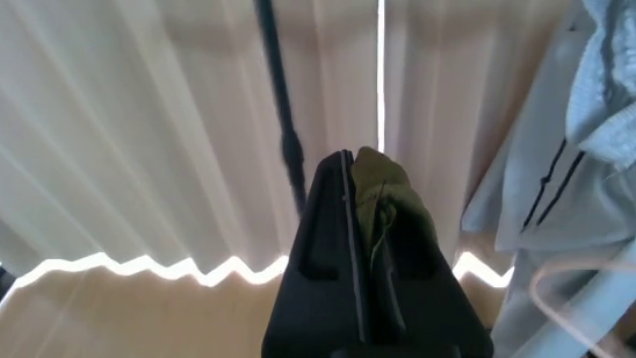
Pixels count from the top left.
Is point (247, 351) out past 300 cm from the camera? no
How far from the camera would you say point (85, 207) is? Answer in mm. 1081
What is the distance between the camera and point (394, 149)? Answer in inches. 31.6
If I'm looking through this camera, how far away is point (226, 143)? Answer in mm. 840
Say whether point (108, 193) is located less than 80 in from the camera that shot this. yes
